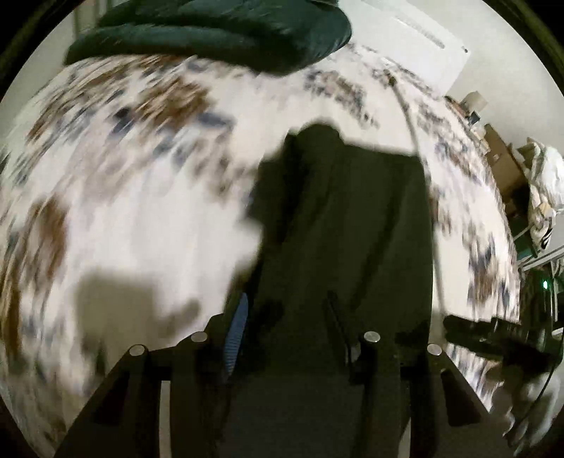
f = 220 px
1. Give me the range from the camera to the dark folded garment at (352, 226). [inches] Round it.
9 in.
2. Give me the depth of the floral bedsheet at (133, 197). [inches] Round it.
8 in.
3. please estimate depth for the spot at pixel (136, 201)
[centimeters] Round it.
19 cm.
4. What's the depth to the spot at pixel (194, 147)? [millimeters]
234 mm.
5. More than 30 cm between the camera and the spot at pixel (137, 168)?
No.
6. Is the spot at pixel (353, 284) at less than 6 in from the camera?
No.
